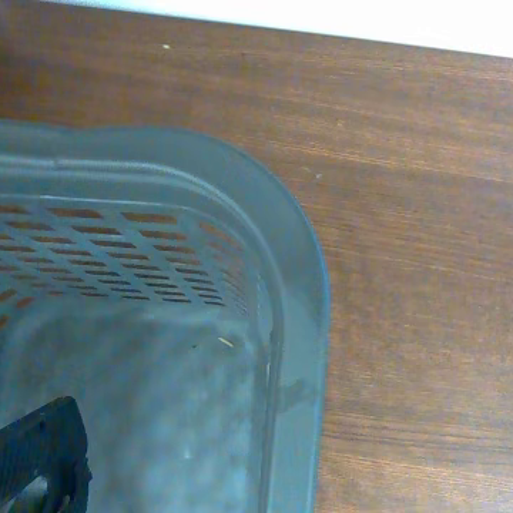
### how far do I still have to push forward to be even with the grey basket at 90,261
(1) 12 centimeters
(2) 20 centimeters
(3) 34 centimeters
2

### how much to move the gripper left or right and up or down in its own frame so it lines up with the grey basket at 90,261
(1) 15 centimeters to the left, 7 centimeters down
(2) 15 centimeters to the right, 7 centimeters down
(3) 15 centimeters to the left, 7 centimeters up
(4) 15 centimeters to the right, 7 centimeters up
1

